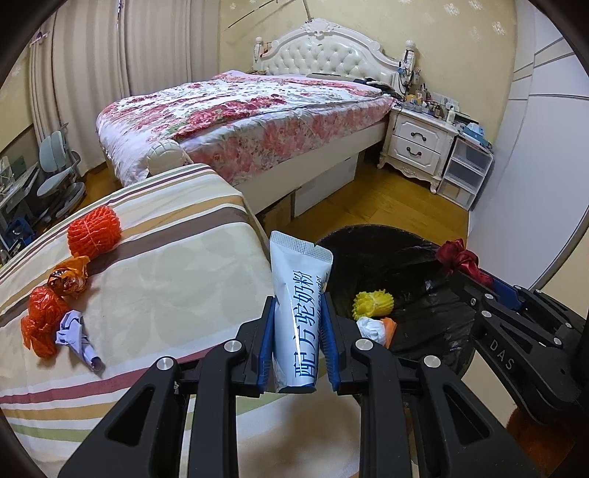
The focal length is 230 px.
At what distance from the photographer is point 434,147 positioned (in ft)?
4.281

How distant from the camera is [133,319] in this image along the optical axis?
147 mm

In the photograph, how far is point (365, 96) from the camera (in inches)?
44.94

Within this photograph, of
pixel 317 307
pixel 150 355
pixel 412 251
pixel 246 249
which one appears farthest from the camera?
pixel 412 251

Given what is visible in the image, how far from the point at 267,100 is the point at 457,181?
147.9cm

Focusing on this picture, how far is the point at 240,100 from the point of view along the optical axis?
676 mm

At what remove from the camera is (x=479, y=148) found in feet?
3.600

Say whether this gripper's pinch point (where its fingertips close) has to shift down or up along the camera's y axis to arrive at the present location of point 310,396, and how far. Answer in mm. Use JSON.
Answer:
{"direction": "down", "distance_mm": 64}

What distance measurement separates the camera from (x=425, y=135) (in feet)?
4.249

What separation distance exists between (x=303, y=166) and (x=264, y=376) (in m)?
0.958

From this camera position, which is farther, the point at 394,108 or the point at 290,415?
the point at 394,108

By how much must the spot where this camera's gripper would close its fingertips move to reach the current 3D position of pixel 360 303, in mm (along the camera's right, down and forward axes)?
(106, 61, 235)

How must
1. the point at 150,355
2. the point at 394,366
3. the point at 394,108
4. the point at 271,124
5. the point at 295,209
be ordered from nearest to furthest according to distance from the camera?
the point at 394,366 < the point at 150,355 < the point at 271,124 < the point at 295,209 < the point at 394,108

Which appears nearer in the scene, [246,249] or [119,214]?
[246,249]

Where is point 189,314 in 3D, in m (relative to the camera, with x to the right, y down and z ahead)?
(-0.086, 0.053, 0.159)

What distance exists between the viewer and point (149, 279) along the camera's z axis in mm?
176

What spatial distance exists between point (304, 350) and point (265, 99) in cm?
92.1

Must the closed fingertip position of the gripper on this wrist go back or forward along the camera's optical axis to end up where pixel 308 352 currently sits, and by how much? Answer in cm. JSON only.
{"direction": "back", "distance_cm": 4.4}

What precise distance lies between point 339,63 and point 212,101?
161.9 centimetres

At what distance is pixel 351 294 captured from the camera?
0.380m

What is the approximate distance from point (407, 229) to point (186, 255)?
125.4 centimetres

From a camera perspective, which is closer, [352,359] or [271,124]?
[352,359]

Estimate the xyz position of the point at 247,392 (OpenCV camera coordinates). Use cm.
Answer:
(-1.7, 4.8, 6.2)

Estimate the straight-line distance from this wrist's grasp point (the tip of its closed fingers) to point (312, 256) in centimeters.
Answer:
3.1

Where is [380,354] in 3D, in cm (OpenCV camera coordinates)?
(2.9, 3.8, 6.9)

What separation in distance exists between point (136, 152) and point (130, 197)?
11.37 inches

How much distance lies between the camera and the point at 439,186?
4.847 feet
